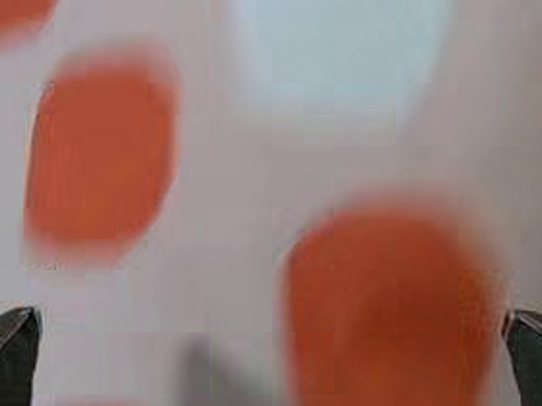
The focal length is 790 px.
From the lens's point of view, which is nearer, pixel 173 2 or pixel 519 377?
pixel 519 377

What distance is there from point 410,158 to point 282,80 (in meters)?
0.028

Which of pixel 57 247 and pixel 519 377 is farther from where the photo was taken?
pixel 57 247

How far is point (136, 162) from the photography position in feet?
0.507

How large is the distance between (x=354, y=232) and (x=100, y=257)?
51mm

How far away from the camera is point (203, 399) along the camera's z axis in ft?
0.460

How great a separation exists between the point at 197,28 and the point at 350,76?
33 mm

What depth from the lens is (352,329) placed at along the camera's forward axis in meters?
0.133

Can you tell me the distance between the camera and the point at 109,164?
6.18 inches

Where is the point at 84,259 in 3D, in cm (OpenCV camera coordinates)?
(-3.7, 1.1, 15.5)

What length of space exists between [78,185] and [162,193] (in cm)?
2.0

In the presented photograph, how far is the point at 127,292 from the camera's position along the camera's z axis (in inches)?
5.89

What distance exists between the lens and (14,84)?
17.4cm

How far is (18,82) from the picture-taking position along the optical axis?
0.174m

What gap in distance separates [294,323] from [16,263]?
6.2 cm

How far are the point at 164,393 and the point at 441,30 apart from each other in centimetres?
8.2

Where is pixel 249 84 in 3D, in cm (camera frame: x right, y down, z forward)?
(-0.4, -2.2, 14.8)

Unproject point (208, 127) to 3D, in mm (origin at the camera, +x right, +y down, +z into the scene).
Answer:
(-12, -14, 150)

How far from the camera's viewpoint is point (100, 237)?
154mm

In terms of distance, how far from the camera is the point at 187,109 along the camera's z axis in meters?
0.153
